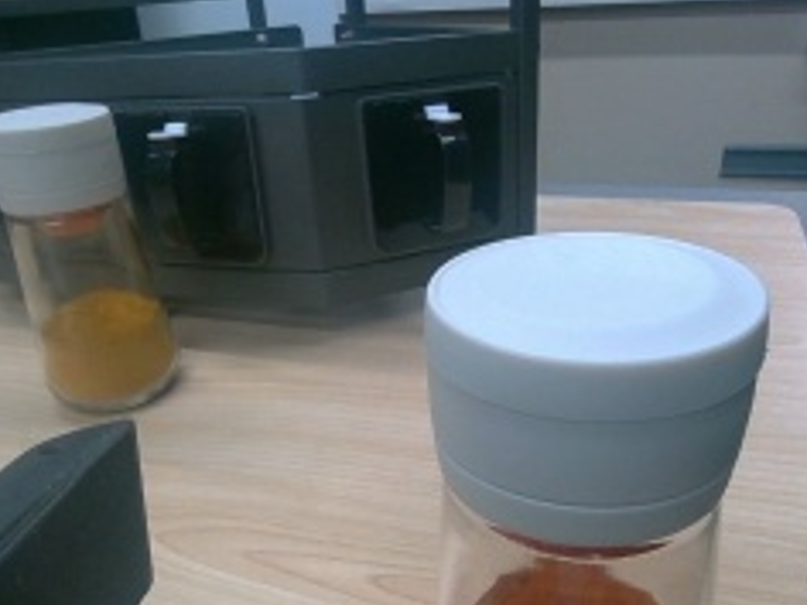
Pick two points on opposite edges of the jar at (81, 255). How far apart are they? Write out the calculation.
Physical size ≈ 6.4 cm
Opposite edges: (18, 275), (139, 238)
Size in the image = √((139 - 18)² + (275 - 238)²) = 127 px
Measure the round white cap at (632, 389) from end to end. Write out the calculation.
Physical size ≈ 5.9 cm
Opposite edges: (432, 389), (753, 389)
Size in the image = 753 - 432 = 321 px
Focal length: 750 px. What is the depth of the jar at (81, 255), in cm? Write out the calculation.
Distance = focal length × physical size / size in the image = 750 × 6.4 / 127 = 37.8 cm
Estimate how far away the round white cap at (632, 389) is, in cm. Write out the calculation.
Distance = focal length × physical size / size in the image = 750 × 5.9 / 321 = 13.8 cm
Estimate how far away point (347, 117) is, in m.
0.423
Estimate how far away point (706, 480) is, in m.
0.140
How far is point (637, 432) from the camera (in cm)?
13.0
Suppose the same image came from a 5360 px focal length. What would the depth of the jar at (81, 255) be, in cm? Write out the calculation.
Distance = focal length × physical size / size in the image = 5360 × 6.4 / 127 = 270.1 cm
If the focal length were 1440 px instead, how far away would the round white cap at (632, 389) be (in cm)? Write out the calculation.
Distance = focal length × physical size / size in the image = 1440 × 5.9 / 321 = 26.5 cm
